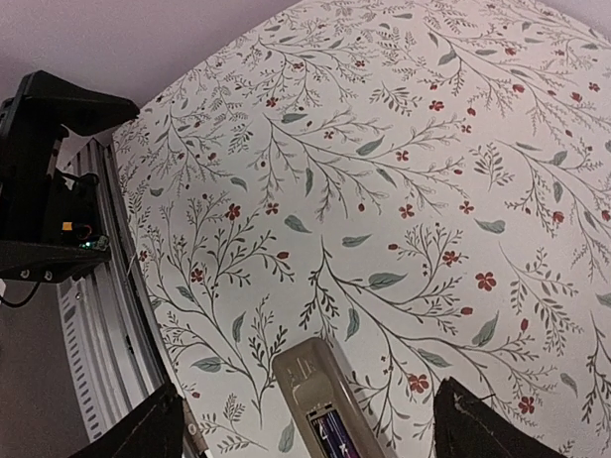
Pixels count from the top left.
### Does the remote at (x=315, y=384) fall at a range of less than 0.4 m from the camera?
yes

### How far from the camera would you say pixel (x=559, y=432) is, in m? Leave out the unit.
0.169

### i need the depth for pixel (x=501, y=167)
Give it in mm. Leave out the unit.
279

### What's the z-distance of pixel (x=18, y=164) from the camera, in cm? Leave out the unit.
15.3

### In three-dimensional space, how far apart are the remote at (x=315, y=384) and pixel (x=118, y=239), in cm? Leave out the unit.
32.8

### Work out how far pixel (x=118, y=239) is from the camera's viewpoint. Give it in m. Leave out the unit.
0.407

